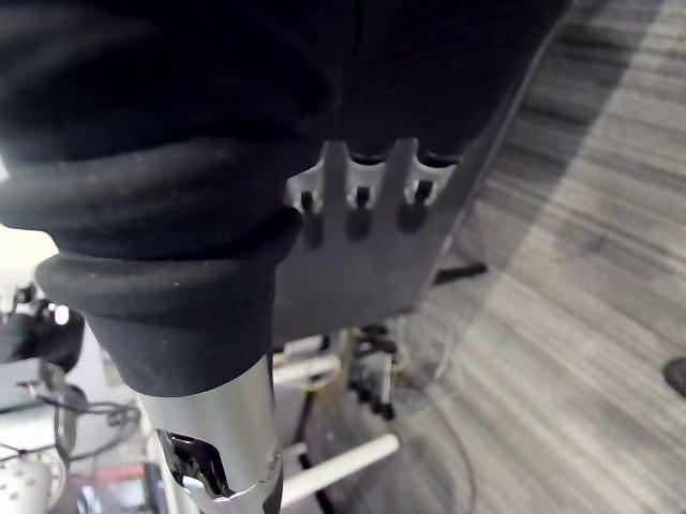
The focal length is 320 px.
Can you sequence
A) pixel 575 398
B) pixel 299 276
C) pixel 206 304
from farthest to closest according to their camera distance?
1. pixel 575 398
2. pixel 299 276
3. pixel 206 304

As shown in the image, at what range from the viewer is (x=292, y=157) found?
64 millimetres

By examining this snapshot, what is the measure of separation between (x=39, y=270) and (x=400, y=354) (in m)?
1.019

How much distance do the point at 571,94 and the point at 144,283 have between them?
0.754 metres

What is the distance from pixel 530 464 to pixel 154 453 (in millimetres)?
951

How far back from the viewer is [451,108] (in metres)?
0.079

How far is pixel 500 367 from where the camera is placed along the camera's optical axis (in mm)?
756

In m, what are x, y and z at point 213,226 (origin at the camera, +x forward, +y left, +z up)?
(0.060, 0.022, 0.009)

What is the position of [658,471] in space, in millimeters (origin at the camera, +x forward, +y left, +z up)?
(525, -545, -333)

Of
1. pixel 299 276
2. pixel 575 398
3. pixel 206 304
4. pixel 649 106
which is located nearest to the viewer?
pixel 206 304

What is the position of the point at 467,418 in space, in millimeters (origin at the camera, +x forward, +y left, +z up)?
(849, -351, -381)

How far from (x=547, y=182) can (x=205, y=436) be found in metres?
0.728

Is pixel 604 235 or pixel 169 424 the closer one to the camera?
pixel 169 424

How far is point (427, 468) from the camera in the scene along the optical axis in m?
1.002

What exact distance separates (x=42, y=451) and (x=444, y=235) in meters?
0.559

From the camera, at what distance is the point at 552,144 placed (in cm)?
60.5

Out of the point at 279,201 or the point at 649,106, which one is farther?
the point at 649,106

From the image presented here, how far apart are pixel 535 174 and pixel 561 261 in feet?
0.588

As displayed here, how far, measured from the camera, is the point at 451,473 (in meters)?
0.916

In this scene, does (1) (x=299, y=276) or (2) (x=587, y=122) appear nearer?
(1) (x=299, y=276)

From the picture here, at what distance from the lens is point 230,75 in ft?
0.157

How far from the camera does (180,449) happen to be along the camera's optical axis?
0.094 metres

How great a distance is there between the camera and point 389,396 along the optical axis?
1.093 meters
